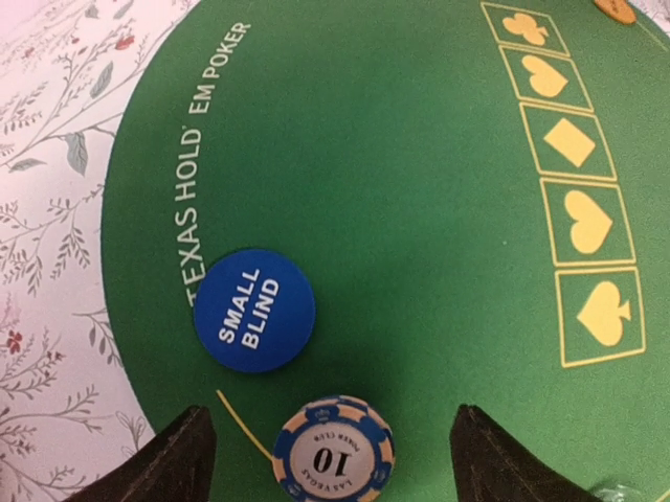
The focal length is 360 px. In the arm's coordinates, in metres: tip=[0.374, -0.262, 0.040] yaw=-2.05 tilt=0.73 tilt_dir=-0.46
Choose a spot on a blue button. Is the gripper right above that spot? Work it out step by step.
Blue button: pixel (254, 309)
Going straight down, the gripper lands at: (334, 417)
Error right in the image ~ -0.031 m
Error up in the image ~ 0.038 m
Image right, in the arm's axes = (cos(yaw), sin(yaw)) = (cos(-2.05), sin(-2.05)) = (-0.461, -0.887)
Image up, in the arm's axes = (-sin(yaw), cos(yaw)) = (0.887, -0.461)
Move = error right * image right + error up * image up = -0.031 * (-0.461, -0.887) + 0.038 * (0.887, -0.461) = (0.048, 0.010) m
Target = tip + move = (0.374, -0.262) + (0.048, 0.010) = (0.422, -0.252) m
Distance to move = sqrt(0.048**2 + 0.010**2) = 0.049 m
Lined up (within 0.02 m)? 0.049 >= 0.02, so no
